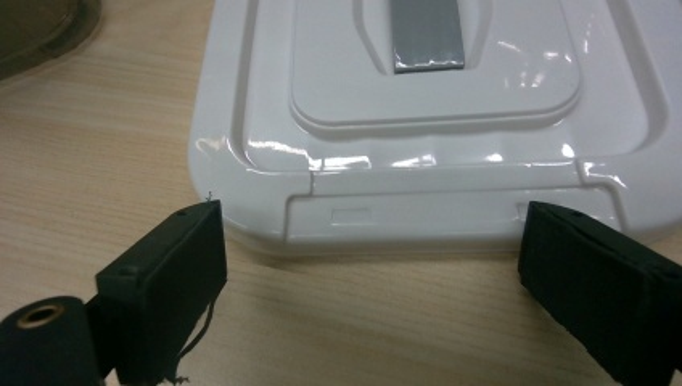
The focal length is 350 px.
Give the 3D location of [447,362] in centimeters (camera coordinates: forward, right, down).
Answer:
(9.6, 3.0, 4.6)

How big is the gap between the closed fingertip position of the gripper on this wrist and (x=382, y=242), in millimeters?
12

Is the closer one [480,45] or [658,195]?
[658,195]

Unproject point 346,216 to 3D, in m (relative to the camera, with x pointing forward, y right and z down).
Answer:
(0.104, 0.002, 0.007)

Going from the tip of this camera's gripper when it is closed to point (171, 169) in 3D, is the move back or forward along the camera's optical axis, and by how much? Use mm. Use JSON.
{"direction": "forward", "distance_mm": 21}

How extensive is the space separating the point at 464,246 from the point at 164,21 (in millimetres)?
170

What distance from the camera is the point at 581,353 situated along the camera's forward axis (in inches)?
3.65

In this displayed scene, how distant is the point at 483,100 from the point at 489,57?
0.019 meters

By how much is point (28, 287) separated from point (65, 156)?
5.2 cm

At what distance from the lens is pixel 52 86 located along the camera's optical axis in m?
0.160

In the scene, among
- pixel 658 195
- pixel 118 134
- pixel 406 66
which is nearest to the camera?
pixel 658 195

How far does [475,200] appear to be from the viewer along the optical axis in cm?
10.1

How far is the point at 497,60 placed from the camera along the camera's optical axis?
119 mm

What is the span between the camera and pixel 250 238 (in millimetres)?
109

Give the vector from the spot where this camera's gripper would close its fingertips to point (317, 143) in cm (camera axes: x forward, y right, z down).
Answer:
(0.8, -1.7, -2.5)

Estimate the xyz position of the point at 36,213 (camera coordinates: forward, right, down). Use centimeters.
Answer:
(13.3, -11.7, 0.7)

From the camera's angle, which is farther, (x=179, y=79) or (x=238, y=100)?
(x=179, y=79)

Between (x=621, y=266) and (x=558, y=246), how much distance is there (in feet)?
0.047

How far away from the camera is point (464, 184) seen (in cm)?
10.5

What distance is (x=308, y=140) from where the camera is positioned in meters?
0.121

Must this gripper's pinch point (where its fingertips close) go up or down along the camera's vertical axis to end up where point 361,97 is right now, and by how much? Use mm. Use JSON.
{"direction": "up", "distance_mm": 41}

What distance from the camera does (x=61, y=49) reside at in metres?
0.166

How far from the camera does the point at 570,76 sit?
11.3 cm

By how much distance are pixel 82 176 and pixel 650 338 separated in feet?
0.577

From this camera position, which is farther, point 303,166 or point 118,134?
point 118,134

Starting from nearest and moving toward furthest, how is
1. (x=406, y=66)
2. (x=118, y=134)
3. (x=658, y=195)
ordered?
(x=658, y=195), (x=406, y=66), (x=118, y=134)

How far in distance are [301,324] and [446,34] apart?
0.363ft
